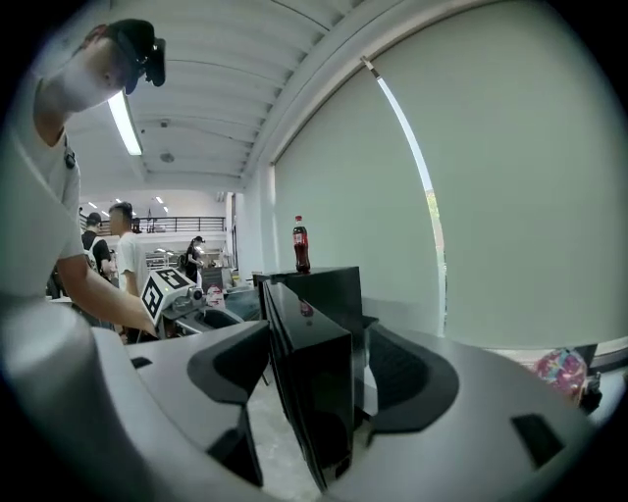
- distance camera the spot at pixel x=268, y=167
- 1.97 metres
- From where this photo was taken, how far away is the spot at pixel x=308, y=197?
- 1.35 metres
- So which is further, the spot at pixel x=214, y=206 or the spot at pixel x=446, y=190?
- The spot at pixel x=214, y=206
